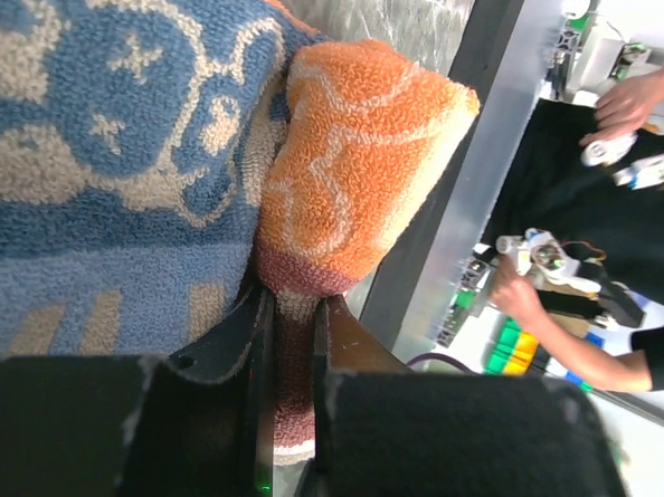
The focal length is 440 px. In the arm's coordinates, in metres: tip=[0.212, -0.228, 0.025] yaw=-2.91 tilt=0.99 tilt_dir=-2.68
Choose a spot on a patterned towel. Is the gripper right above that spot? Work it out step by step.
Patterned towel: pixel (379, 125)
Going straight down, the gripper lands at: (281, 273)
Error right in the image ≈ 0.005 m
Error up in the image ≈ 0.062 m
Image right, in the arm's axes = (cos(yaw), sin(yaw)) = (cos(-2.91), sin(-2.91)) = (-0.973, -0.230)
Image up, in the arm's axes = (-sin(yaw), cos(yaw)) = (0.230, -0.973)
Move = error right × image right + error up × image up = 0.005 × (-0.973, -0.230) + 0.062 × (0.230, -0.973) = (0.009, -0.061) m
New position = tip + move = (0.212, -0.228) + (0.009, -0.061) = (0.221, -0.289) m
Length of the move = √(0.009² + (-0.061)²) = 0.062 m
Lined up (within 0.02 m)? 0.062 ≥ 0.02, so no
